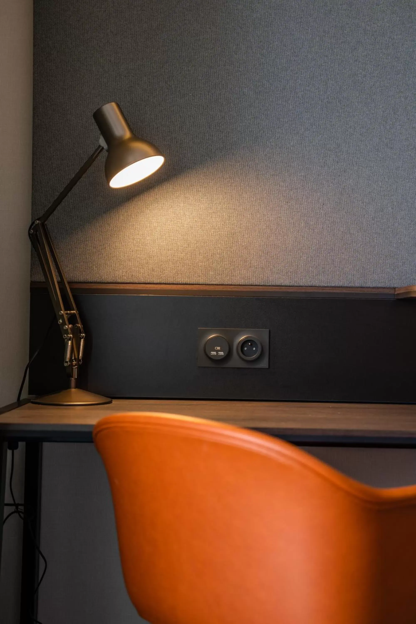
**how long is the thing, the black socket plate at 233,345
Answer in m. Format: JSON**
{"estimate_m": 0.15}

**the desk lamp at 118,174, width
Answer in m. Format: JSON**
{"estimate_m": 0.24}

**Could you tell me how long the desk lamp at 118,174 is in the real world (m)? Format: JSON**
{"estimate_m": 0.58}

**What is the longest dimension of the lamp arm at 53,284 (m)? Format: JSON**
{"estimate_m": 0.46}

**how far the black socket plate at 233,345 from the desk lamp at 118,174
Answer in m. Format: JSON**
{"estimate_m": 0.42}

